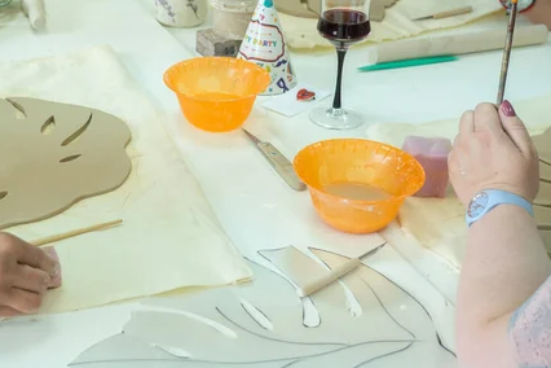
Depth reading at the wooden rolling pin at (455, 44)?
About 168 cm.
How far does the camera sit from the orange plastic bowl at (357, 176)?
About 134 cm.
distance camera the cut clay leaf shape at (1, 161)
About 139 cm.
